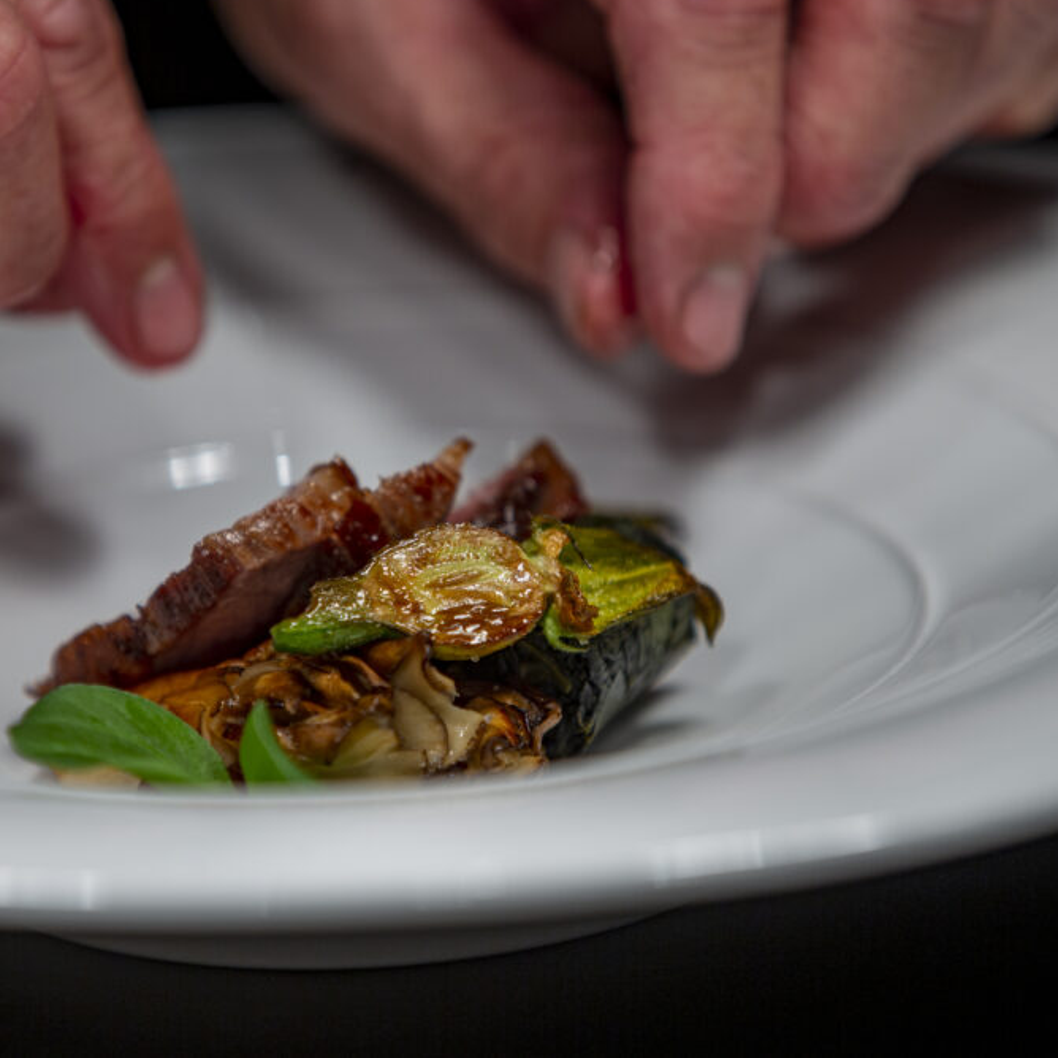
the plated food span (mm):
96
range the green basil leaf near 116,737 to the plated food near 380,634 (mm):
38
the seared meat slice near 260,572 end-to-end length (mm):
71
